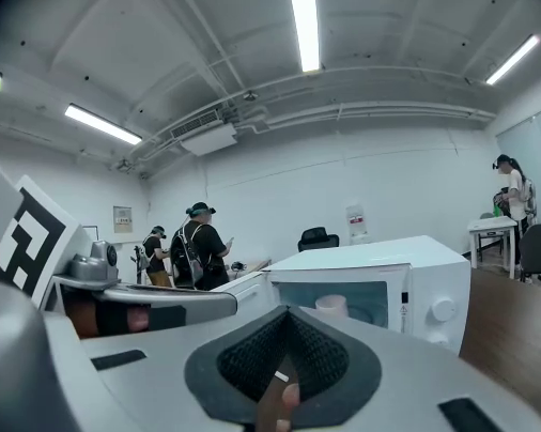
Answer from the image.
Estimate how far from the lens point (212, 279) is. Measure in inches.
62.2 inches
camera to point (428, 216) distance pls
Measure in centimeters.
190.7 centimeters
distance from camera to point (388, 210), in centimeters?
213.8 centimeters
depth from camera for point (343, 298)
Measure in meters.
0.353 meters
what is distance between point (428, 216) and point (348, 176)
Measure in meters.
1.515 meters
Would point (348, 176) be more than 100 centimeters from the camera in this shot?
yes
